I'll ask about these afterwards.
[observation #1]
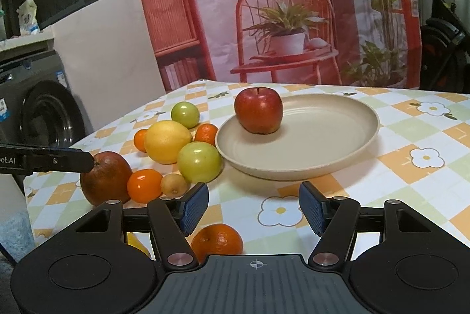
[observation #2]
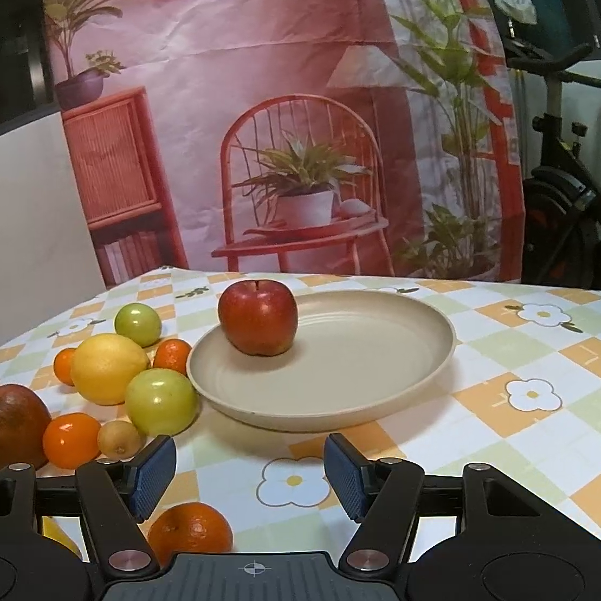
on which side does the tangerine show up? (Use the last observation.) Left.
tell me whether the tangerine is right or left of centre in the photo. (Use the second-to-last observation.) Left.
